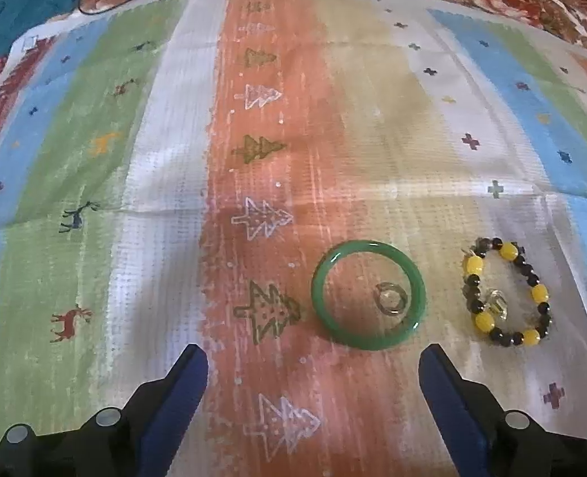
- closer one (the point at x=307, y=422, the point at x=417, y=234): point at x=307, y=422
- distance from camera to the point at x=187, y=173 (millimeters): 255
- camera-to-point at x=88, y=284 distance (millimeters): 207
- far object the point at x=129, y=297 vs the point at x=372, y=475: point at x=129, y=297
- point-to-point distance the point at x=568, y=161–the point at x=372, y=475 (millimeters): 369
- the point at x=129, y=297 to the point at x=307, y=422 dist (millimeters): 135
- range to the point at x=568, y=161 (millimeters): 290
